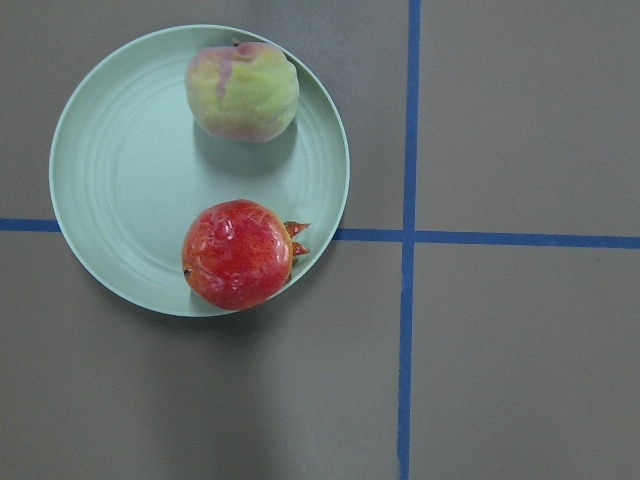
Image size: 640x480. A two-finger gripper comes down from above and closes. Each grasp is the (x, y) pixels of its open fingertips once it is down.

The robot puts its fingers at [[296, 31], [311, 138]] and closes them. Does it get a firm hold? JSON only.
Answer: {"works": false, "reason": "slips"}

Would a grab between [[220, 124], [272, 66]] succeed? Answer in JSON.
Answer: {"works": false, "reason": "too_narrow"}

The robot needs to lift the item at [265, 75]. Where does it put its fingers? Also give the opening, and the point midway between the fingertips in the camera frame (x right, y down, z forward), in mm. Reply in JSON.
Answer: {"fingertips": [[183, 105], [302, 80]], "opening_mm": 90, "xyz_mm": [-57, -108, 342]}

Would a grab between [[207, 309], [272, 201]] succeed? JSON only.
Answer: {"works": true}

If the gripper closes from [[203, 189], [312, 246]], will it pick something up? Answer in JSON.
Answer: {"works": false, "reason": "slips"}

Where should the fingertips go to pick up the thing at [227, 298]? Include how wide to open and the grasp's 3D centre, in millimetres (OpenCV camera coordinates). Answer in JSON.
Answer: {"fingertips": [[230, 318], [249, 194]], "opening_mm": 90, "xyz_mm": [-58, 13, 333]}

